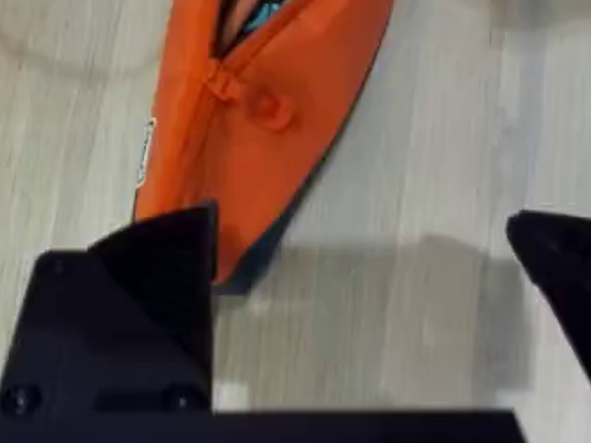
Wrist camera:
is the spot at (438, 68) nearer to camera compared to the spot at (182, 102) No.
is the pouch at (266, 93) nearer to camera compared to the spot at (312, 346) Yes.
How far does the spot at (438, 68) sit from the pouch at (266, 93), in meters? A rough figure will do. It's about 0.12 m.
What's the distance between the spot at (191, 201) and the spot at (310, 198), in meters? A rough figure will do. I get 0.09 m.
How far from the camera would you say the spot at (319, 132) is, in meters? A rough figure will do. Approximately 0.34 m.
